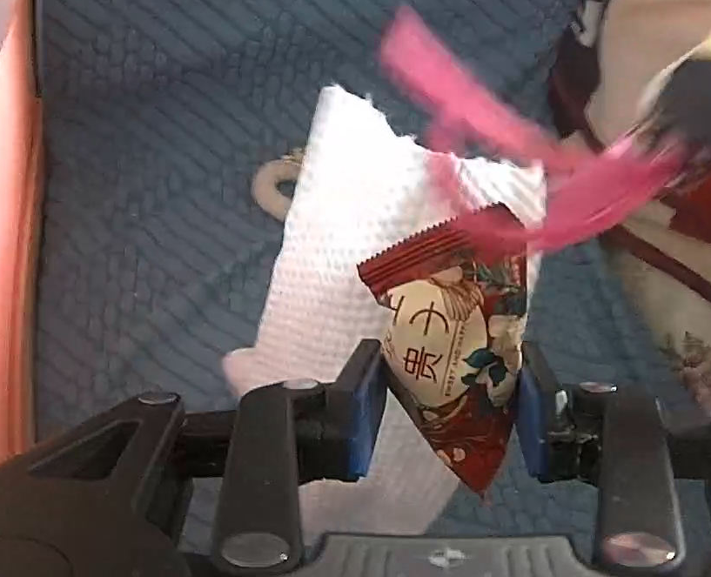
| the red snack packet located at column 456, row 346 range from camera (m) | 0.137 |
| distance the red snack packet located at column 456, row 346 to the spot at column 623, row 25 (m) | 0.333 |
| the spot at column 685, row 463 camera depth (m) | 0.091 |
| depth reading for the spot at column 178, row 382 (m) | 0.316 |
